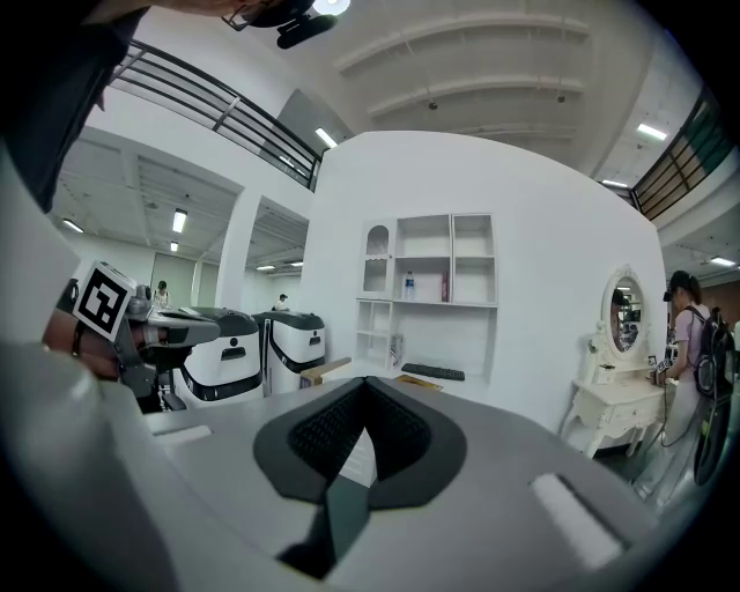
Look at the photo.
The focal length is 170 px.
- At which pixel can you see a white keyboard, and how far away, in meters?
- white keyboard not found
- Locate a dark keyboard and estimate the distance from the camera (meters).
- (434, 374), 1.12 meters
